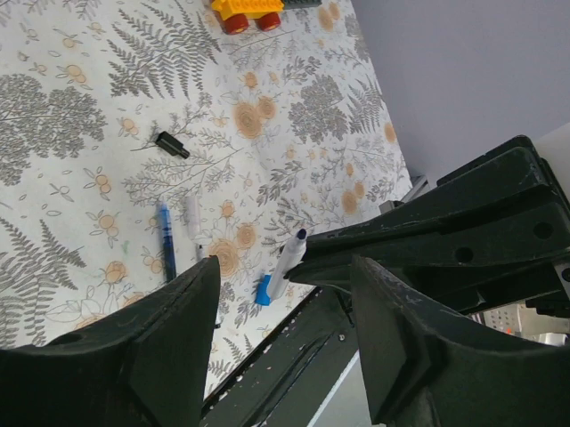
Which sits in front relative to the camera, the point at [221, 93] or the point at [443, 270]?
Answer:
The point at [443, 270].
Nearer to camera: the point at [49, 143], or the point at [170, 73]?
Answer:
The point at [49, 143].
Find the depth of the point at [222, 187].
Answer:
16.8 inches.
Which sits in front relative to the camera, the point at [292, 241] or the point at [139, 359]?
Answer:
The point at [139, 359].
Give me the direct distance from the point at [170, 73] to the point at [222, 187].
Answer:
5.1 inches.
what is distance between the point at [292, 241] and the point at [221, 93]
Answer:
12.6 inches.
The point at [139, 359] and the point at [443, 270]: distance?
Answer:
6.5 inches.
